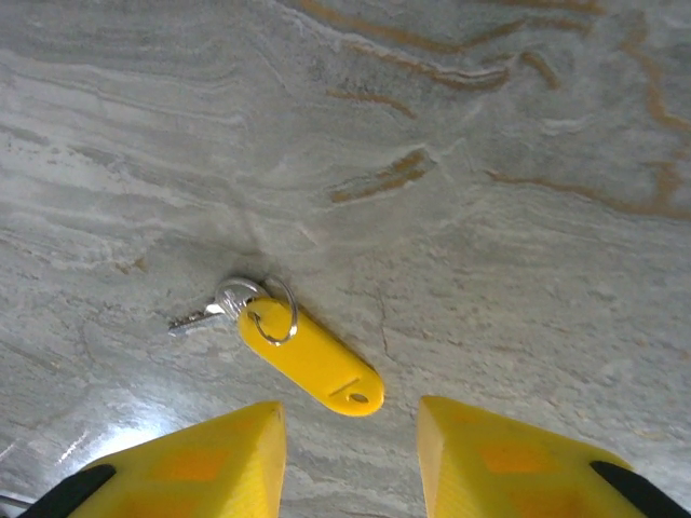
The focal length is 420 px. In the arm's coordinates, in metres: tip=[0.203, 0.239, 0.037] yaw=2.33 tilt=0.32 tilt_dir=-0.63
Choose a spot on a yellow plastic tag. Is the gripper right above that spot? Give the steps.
Yellow plastic tag: pixel (311, 357)
Where the gripper would land: (378, 348)
Gap right in the picture ~ -0.018 m
Gap up in the picture ~ -0.005 m
Picture right, in the arm's axes = (cos(yaw), sin(yaw)) = (cos(2.33), sin(2.33)) = (-0.688, 0.725)
Picture up, in the arm's axes = (-sin(yaw), cos(yaw)) = (-0.725, -0.688)
Move = gap right * picture right + gap up * picture up = -0.018 * (-0.688, 0.725) + (-0.005) * (-0.725, -0.688) = (0.016, -0.010) m
New position = tip + move = (0.203, 0.239) + (0.016, -0.010) = (0.219, 0.229) m
Length of the move = sqrt(0.016**2 + (-0.010)**2) = 0.019 m
Lined up (within 0.02 m)? 0.019 < 0.02, so yes
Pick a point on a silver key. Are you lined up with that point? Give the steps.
Silver key: pixel (203, 314)
Where the gripper would land: (378, 348)
Gap right in the picture ~ -0.053 m
Gap up in the picture ~ 0.002 m
Picture right, in the arm's axes = (cos(yaw), sin(yaw)) = (cos(2.33), sin(2.33)) = (-0.688, 0.725)
Picture up, in the arm's axes = (-sin(yaw), cos(yaw)) = (-0.725, -0.688)
Move = gap right * picture right + gap up * picture up = -0.053 * (-0.688, 0.725) + 0.002 * (-0.725, -0.688) = (0.035, -0.040) m
New position = tip + move = (0.203, 0.239) + (0.035, -0.040) = (0.238, 0.199) m
Length of the move = sqrt(0.035**2 + (-0.040)**2) = 0.053 m
Lined up (within 0.02 m)? 0.053 >= 0.02, so no
